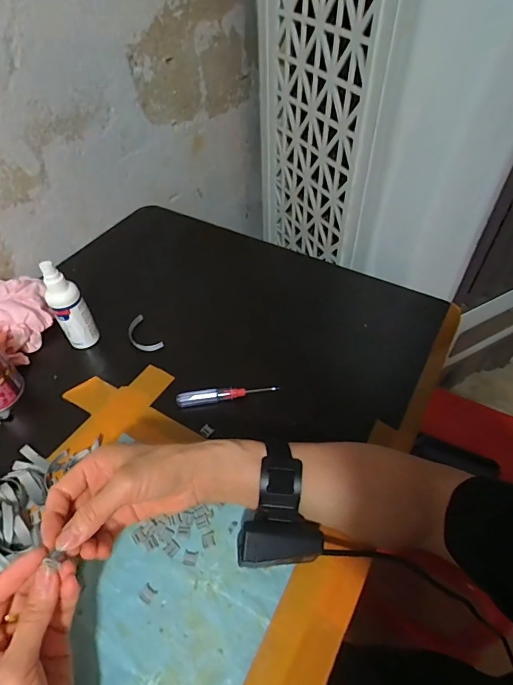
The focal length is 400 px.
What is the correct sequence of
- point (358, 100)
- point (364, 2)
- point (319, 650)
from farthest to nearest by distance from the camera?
point (358, 100)
point (364, 2)
point (319, 650)

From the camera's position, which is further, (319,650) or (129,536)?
(129,536)

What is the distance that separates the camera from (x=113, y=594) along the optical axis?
1.157 ft

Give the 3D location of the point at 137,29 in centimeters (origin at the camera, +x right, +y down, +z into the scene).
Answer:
(-18.8, -49.3, 63.2)

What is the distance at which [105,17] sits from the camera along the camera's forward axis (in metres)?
0.58

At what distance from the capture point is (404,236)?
69.7cm

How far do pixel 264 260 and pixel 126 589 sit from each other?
20.88 inches

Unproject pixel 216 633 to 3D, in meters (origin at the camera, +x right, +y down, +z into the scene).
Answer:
(-0.033, 0.241, 0.333)

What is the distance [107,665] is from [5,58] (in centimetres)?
66.3

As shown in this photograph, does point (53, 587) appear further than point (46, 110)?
No

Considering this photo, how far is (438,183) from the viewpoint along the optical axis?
59.9cm

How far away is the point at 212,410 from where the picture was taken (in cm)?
47.3

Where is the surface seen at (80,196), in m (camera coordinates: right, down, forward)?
(-0.288, -0.240, 0.659)

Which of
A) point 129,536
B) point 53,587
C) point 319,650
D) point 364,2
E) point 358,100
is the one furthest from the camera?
point 358,100

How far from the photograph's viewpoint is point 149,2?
62.9 cm

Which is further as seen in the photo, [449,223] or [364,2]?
[449,223]

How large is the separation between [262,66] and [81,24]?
368 mm

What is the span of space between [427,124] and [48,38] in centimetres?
52.4

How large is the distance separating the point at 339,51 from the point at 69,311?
54.5 centimetres

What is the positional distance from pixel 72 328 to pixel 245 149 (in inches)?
27.52

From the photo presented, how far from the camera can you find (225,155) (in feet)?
3.11

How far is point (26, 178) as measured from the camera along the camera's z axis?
0.57 meters

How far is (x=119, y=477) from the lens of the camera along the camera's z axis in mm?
304
